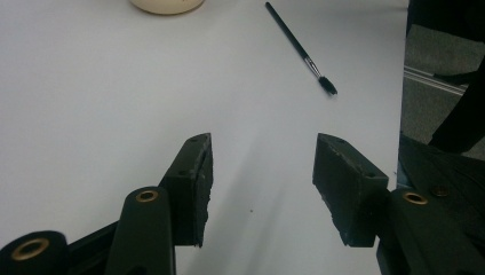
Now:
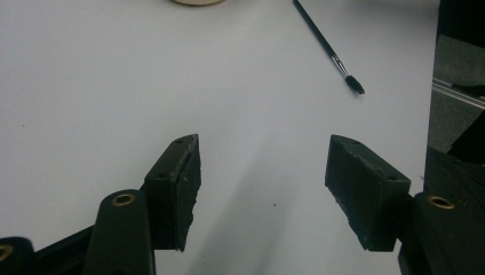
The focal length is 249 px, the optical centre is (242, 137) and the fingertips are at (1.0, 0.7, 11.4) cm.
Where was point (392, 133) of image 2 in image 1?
[366, 131]
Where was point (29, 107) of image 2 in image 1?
out of view
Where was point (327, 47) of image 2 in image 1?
[300, 49]
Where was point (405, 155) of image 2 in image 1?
[380, 151]
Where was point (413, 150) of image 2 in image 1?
[387, 147]
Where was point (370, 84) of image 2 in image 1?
[341, 84]
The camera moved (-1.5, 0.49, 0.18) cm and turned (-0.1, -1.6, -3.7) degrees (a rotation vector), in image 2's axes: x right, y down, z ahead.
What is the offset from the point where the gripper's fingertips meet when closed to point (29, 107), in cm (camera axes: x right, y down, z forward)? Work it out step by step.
Same point in image 1: out of view, so can't triangulate
Estimated depth ≈ 20.8 cm
Right of the camera ≈ -18.0 cm
Down from the camera ≈ -2.6 cm
Offset = (right, down, depth) - fingertips = (-18.0, -2.6, 20.8) - (1.0, 0.7, 11.4) = (-19.0, -3.3, 9.4) cm
Between the fingers? no
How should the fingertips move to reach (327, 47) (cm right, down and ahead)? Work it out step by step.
Same point in image 1: (300, 49)
Lens distortion: small, but the point shifts too little to triangulate reliably
Estimated depth ≈ 27.3 cm
Right of the camera = (x - centre x) * depth / focal length = (327 - 242) * 27.3 / 249 = 9.3 cm
Down from the camera = (y - centre y) * depth / focal length = (47 - 137) * 27.3 / 249 = -9.9 cm
Offset = (right, down, depth) - fingertips = (9.3, -9.9, 27.3) - (1.0, 0.7, 11.4) = (8.3, -10.6, 15.9) cm
Between the fingers? no
